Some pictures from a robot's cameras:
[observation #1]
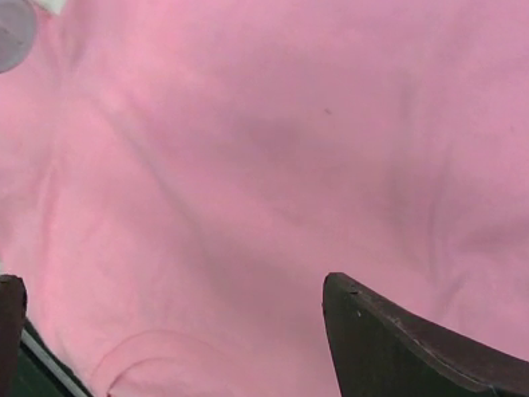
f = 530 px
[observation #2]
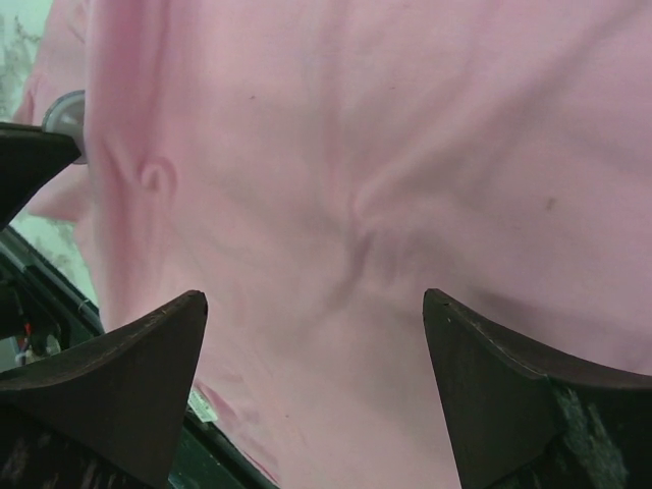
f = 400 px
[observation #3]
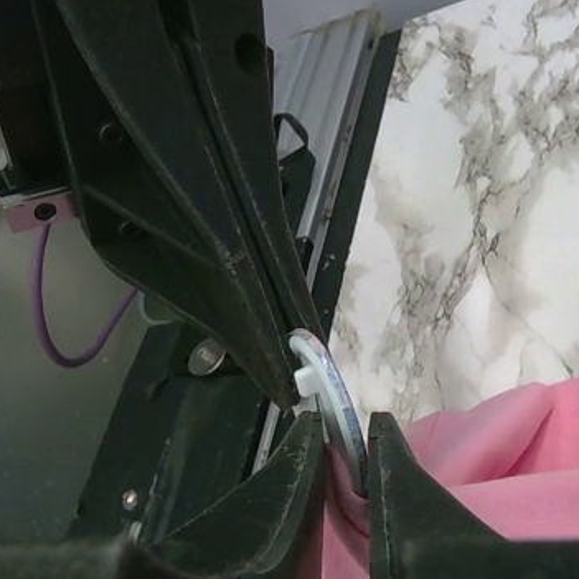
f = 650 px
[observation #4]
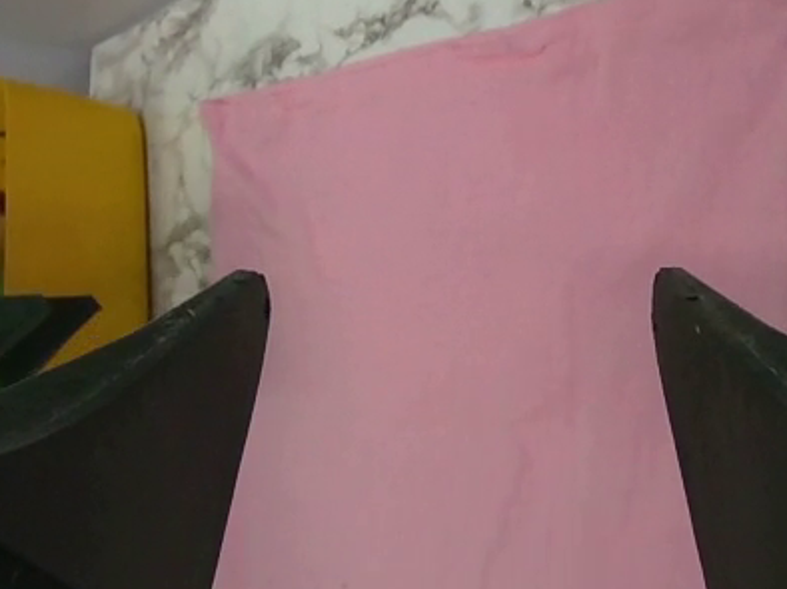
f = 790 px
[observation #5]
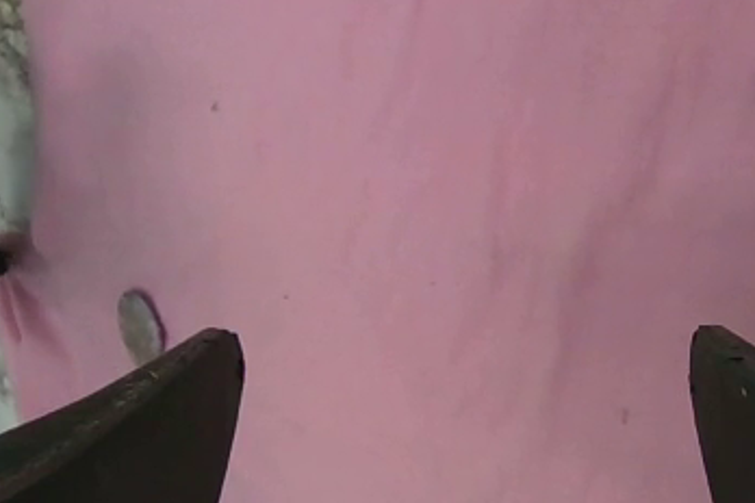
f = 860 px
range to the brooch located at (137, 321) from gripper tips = 336 mm
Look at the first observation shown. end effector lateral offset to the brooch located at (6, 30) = 88 mm left
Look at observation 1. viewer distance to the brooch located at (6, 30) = 266 mm
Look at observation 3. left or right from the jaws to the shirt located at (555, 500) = right
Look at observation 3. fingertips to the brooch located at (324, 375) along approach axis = 6 mm
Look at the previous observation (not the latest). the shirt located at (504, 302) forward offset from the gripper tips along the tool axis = 121 mm
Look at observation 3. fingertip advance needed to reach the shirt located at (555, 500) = 42 mm
